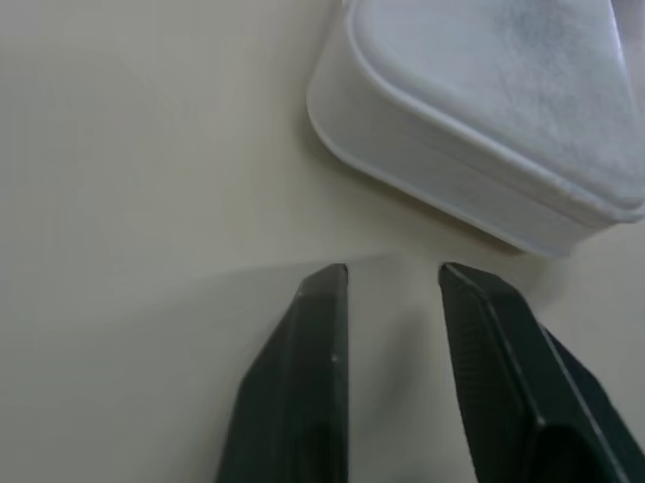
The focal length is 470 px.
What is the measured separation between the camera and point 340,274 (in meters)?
0.093

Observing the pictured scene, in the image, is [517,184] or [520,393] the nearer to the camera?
[520,393]

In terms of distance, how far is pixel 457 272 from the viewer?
0.091 metres

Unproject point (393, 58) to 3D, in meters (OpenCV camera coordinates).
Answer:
(0.014, -0.037, 0.093)

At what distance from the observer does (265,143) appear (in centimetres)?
11.4

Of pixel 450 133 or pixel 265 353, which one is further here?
pixel 450 133

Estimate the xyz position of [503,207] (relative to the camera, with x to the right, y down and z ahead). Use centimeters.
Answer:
(4.5, -0.9, 11.4)

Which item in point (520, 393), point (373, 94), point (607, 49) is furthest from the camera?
point (607, 49)

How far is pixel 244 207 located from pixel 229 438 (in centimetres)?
5.6

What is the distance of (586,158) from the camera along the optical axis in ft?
0.347

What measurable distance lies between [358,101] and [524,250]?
0.073 meters

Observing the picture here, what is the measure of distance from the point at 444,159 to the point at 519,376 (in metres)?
0.057

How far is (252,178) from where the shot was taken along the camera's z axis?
0.360 ft

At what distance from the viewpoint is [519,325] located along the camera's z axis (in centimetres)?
6.8

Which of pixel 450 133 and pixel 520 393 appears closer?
pixel 520 393

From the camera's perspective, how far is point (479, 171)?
10.5 cm

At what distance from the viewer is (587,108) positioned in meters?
0.116

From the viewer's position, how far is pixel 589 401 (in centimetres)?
5.9

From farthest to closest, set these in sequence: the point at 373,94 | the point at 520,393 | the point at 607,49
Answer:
the point at 607,49
the point at 373,94
the point at 520,393

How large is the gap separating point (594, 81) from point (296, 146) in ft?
0.272

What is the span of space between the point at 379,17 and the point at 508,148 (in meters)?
0.039

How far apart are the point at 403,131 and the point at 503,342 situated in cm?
5.2

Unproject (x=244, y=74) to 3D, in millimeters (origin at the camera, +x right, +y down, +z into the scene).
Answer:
(-20, -43, 120)
